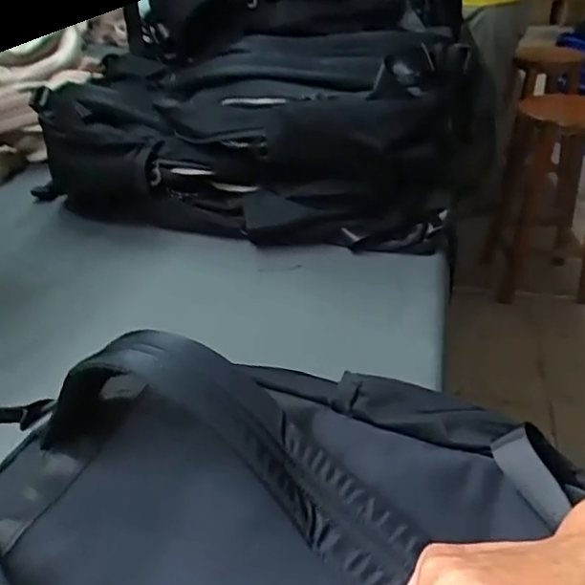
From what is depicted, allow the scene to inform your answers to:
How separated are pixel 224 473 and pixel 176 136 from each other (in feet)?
1.77

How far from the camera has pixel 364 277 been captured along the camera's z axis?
69.6 centimetres

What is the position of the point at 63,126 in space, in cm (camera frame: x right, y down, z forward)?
(-30.8, -22.3, 80.9)

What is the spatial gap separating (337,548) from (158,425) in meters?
0.15

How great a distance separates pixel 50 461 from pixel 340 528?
0.19m

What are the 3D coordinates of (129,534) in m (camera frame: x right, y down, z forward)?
(-0.090, 0.135, 0.334)

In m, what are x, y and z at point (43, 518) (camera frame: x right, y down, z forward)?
(-0.147, 0.133, 0.355)

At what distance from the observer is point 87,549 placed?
0.33 metres

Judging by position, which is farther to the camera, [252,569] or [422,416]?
[422,416]

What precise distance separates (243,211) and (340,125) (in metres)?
0.17

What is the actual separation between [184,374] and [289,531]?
0.10 m

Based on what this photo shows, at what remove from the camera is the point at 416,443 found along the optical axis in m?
0.37

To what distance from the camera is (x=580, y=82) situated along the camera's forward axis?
2.37m

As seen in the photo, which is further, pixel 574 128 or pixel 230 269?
pixel 574 128

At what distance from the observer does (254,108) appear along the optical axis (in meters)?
0.72

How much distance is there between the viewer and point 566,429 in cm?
153.4

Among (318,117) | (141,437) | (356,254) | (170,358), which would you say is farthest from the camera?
(356,254)

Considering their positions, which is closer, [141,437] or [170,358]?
[170,358]

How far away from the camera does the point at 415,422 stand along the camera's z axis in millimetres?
374

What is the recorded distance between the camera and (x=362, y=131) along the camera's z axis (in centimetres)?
63.4

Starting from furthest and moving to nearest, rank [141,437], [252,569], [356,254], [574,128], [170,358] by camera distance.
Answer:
[574,128] > [356,254] > [141,437] > [170,358] > [252,569]

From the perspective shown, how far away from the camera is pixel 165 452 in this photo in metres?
0.38

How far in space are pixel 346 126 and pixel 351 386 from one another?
0.34 meters
